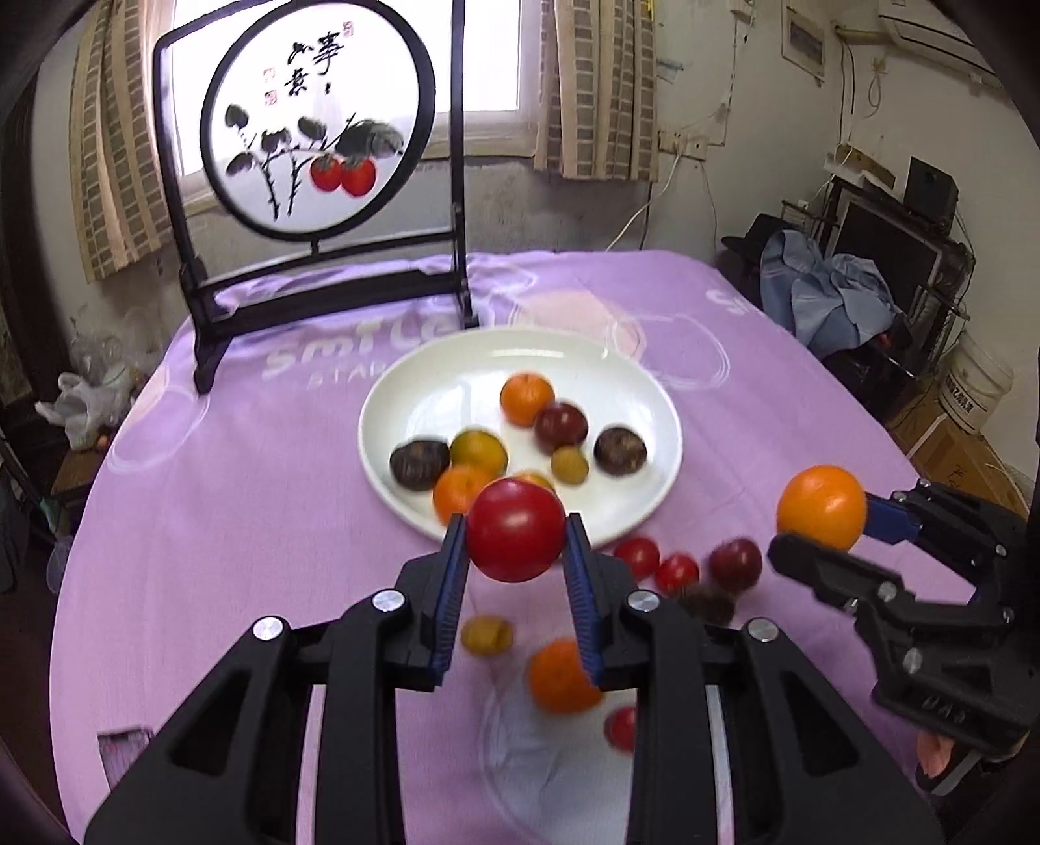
The real-world width of the red cherry tomato at (518,520) is close to 3 cm.
The distance of the white plate at (442,389) from the small red tomato at (641,552) is about 23 cm.
The red cherry tomato at (518,520) lies at roughly 11 cm from the camera.
